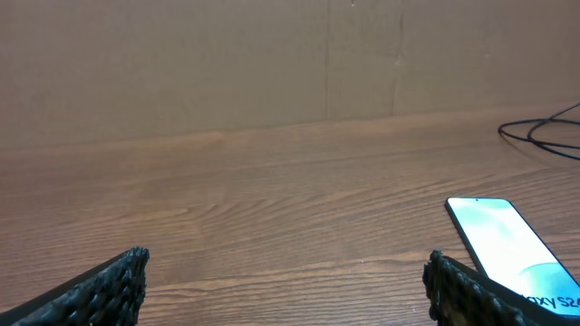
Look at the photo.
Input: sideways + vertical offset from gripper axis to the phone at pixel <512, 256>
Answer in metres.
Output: Right: 0.221 m, then down: 0.139 m.
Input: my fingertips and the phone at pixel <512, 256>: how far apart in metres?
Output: Approx. 0.301 m.
